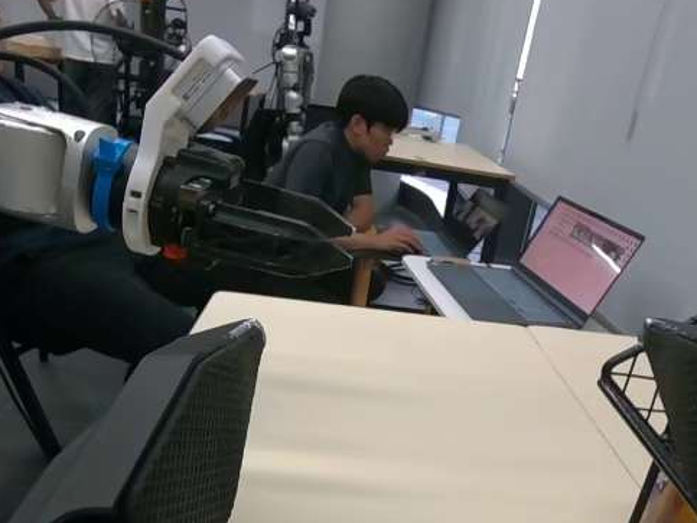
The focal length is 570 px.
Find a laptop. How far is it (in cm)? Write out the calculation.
Location: (563, 296)
Edge pixels: (468, 313), (632, 231)
Apparent span = sqrt((632 - 468)^2 + (313 - 231)^2) = 183 px
True span ≈ 37.3 cm
Depth = focal length * true span / apparent span = 570 * 37.3 / 183 = 116.2 cm
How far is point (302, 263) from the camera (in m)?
0.307
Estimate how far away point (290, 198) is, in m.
0.350
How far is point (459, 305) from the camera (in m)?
1.084
